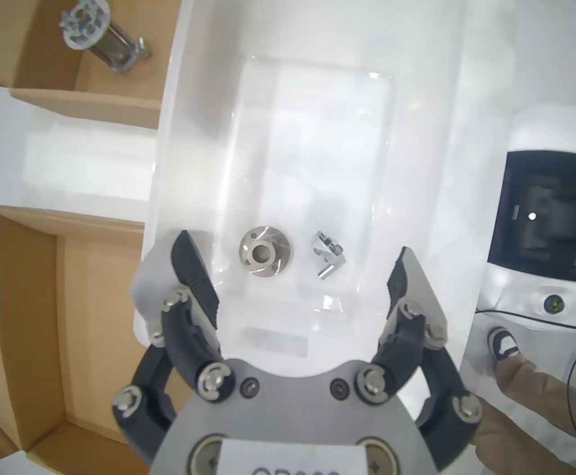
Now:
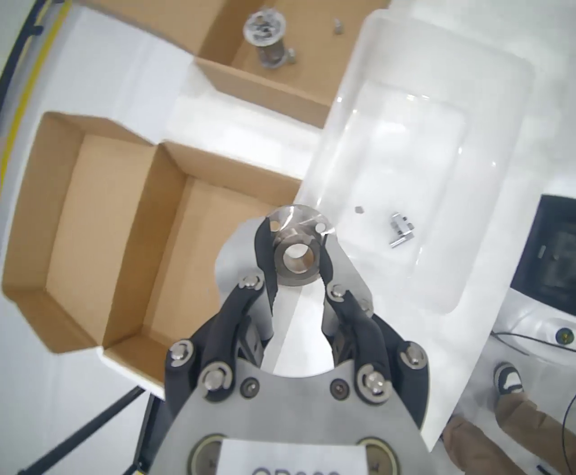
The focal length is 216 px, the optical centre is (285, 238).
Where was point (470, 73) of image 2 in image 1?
[385, 18]
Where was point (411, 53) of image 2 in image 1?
[302, 8]
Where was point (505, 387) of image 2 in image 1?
[501, 352]
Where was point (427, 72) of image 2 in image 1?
[327, 29]
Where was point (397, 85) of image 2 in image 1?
[289, 56]
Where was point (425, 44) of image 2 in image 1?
out of view
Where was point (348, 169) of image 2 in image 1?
[247, 185]
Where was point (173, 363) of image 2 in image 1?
on the gripper
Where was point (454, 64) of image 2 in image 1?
[362, 10]
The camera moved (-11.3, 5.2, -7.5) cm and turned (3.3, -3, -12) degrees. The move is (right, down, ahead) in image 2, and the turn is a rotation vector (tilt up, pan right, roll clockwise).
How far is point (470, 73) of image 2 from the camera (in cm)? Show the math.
Match in image 1: (385, 18)
Lens distortion: too large to triangulate
Estimated depth ≈ 29.8 cm
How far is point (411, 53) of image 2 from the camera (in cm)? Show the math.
Match in image 1: (302, 8)
Lens distortion: too large to triangulate
Estimated depth ≈ 31.1 cm
